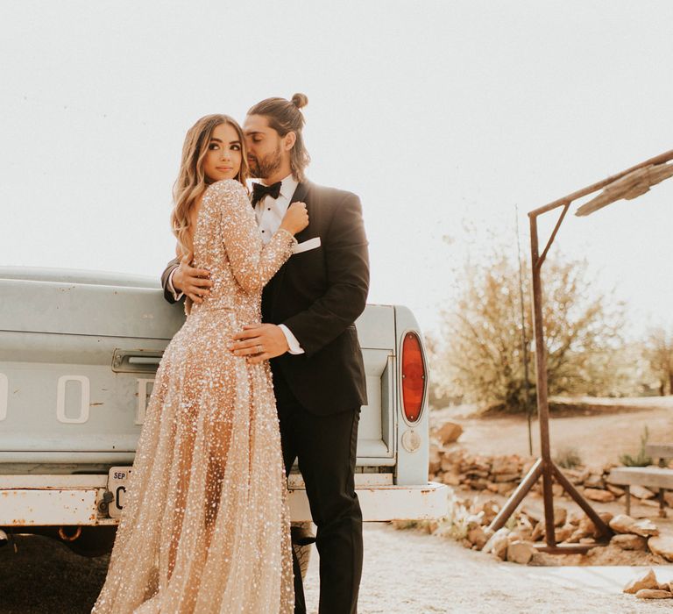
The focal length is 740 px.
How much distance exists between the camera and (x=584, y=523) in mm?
6531

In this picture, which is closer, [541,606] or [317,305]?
[317,305]

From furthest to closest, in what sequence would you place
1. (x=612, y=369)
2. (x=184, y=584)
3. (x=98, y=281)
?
(x=612, y=369), (x=98, y=281), (x=184, y=584)

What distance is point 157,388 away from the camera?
2.50m

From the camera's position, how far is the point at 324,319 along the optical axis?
7.92 feet

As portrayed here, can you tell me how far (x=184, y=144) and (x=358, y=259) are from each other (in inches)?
28.8

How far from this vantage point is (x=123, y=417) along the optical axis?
9.12ft

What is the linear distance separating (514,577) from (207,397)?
342 cm

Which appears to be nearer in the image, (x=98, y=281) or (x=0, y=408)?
(x=0, y=408)

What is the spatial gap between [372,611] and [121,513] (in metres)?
1.96

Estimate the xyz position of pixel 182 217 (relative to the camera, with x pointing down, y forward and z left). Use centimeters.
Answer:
(-31, 260, 54)

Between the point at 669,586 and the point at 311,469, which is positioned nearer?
the point at 311,469

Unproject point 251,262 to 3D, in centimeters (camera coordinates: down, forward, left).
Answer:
(-14, 239, 27)

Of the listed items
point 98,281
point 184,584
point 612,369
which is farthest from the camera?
point 612,369

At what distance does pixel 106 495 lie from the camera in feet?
8.59

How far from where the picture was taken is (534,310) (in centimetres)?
601

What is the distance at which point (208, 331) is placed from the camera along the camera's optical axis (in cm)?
243

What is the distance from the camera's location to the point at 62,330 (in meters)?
2.71

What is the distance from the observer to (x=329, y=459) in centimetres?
241

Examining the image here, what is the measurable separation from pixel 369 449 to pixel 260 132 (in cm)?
132

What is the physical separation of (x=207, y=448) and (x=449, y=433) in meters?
10.1

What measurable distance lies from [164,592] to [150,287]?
6.26 feet

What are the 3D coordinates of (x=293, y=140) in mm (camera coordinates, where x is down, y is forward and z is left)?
(-604, 2709, 158)
